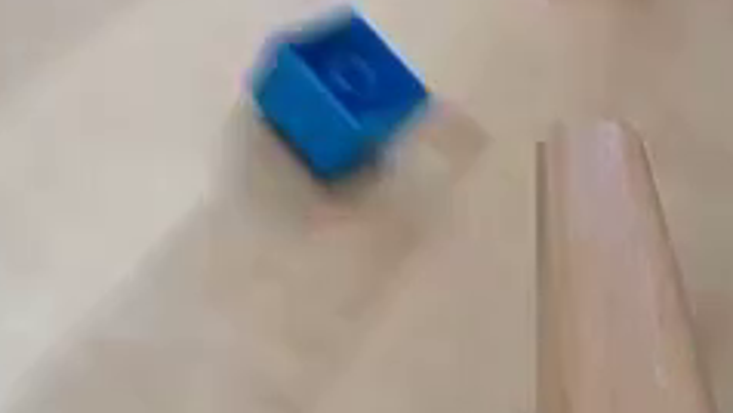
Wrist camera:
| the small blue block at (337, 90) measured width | 0.04 m |
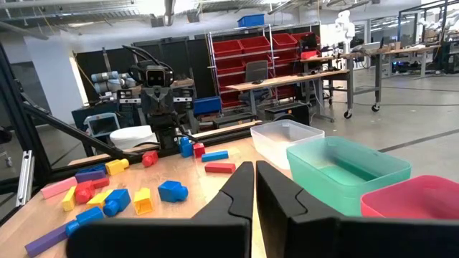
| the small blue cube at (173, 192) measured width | 0.04 m |
